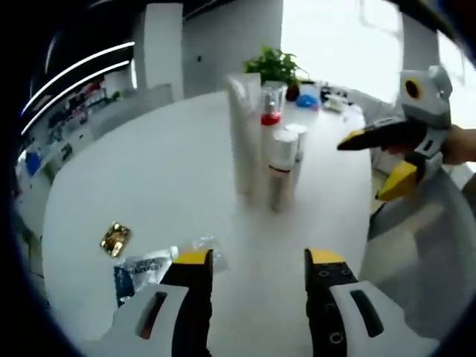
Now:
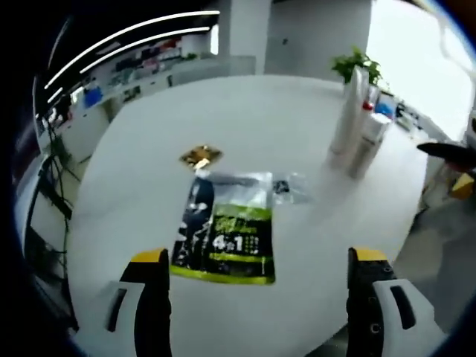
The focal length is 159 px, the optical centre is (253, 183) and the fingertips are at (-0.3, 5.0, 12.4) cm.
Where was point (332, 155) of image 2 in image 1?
[241, 197]
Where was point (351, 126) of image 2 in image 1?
[250, 155]
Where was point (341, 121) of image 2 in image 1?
[236, 154]
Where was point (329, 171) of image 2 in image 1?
[245, 216]
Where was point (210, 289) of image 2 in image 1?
out of view
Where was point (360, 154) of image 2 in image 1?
[274, 187]
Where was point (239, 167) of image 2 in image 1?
[149, 244]
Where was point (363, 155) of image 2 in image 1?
[279, 188]
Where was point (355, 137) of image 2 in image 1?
[262, 164]
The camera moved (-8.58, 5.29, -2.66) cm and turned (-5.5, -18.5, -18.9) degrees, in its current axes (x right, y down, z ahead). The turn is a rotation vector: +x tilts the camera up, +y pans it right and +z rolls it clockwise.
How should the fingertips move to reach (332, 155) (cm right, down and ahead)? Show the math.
Same point in image 1: (241, 197)
Lens distortion: too large to triangulate
Estimated depth ≈ 25.6 cm
Right of the camera ≈ 14.1 cm
Down from the camera ≈ -5.0 cm
Offset = (right, down, depth) − fingertips = (14.1, -5.0, 25.6) − (-0.3, 5.0, 12.4) = (14.4, -10.0, 13.2) cm
Between the fingers? no
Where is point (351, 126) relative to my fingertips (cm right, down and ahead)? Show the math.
Same point in image 1: (250, 155)
Lens distortion: too large to triangulate
Estimated depth ≈ 20.7 cm
Right of the camera ≈ 15.7 cm
Down from the camera ≈ -9.1 cm
Offset = (right, down, depth) − fingertips = (15.7, -9.1, 20.7) − (-0.3, 5.0, 12.4) = (16.0, -14.1, 8.3) cm
Between the fingers? no
